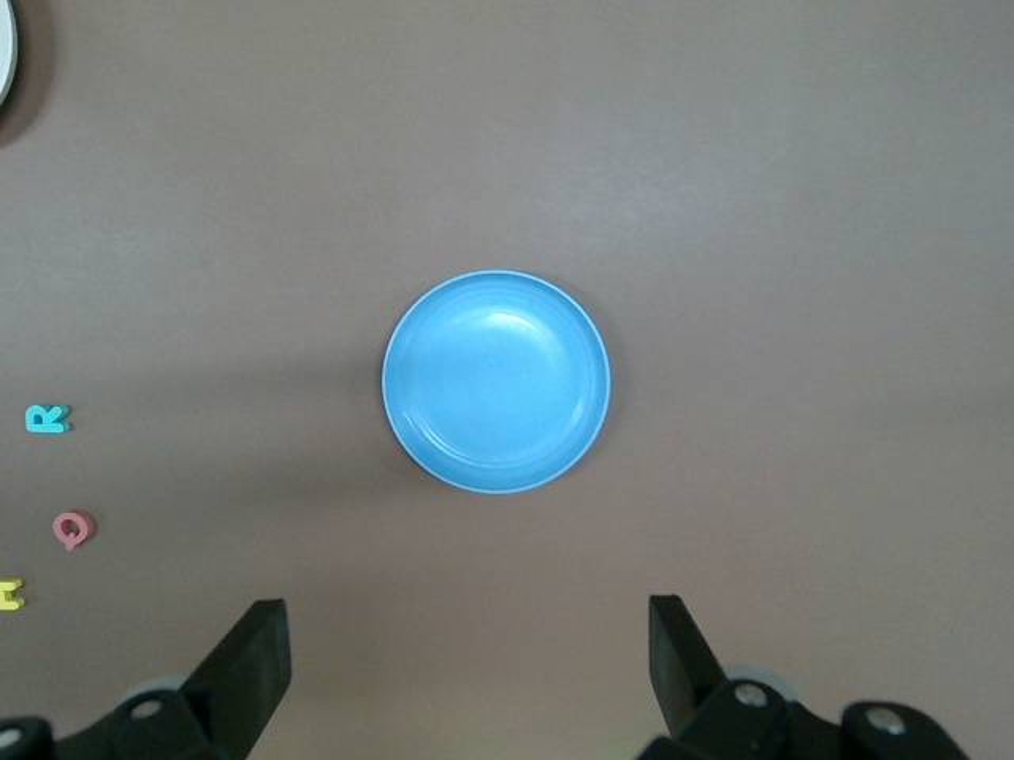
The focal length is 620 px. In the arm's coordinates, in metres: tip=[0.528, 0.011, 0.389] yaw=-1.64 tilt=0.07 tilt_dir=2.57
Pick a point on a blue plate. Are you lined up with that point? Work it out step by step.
Blue plate: pixel (495, 363)
Where the gripper would land: (508, 373)
Gap right in the picture ~ -0.011 m
Gap up in the picture ~ 0.009 m
Picture right, in the arm's axes = (cos(yaw), sin(yaw)) = (cos(-1.64), sin(-1.64)) = (-0.069, -0.998)
Picture up, in the arm's axes = (-sin(yaw), cos(yaw)) = (0.998, -0.069)
Move = gap right * picture right + gap up * picture up = -0.011 * (-0.069, -0.998) + 0.009 * (0.998, -0.069) = (0.010, 0.010) m
New position = tip + move = (0.528, 0.011) + (0.010, 0.010) = (0.538, 0.021) m
Length of the move = sqrt(0.010**2 + 0.010**2) = 0.014 m
Lined up (within 0.02 m)? 0.014 < 0.02, so yes
